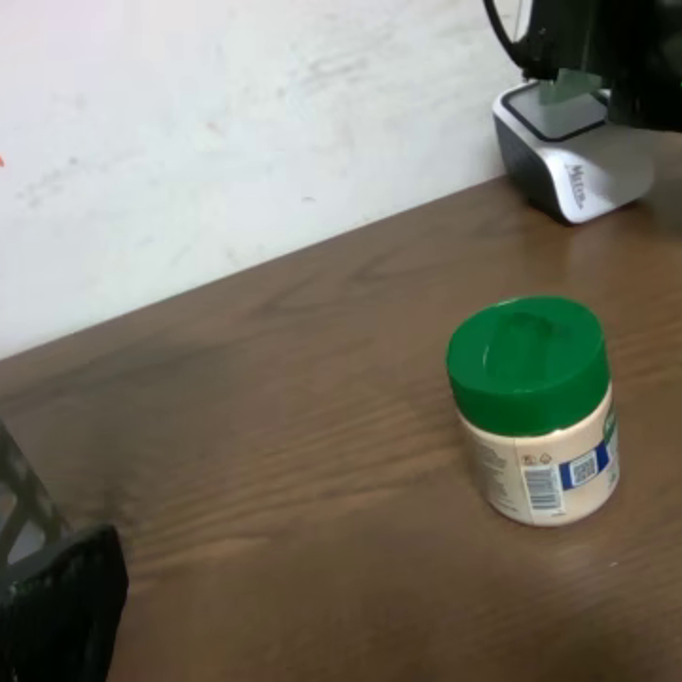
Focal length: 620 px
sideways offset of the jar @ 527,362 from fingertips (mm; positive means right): +47
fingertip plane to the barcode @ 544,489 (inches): 5.3
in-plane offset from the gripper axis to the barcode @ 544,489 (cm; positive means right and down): +5.7, +9.9
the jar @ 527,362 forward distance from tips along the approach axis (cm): 14.6
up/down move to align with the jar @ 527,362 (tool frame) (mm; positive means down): +43
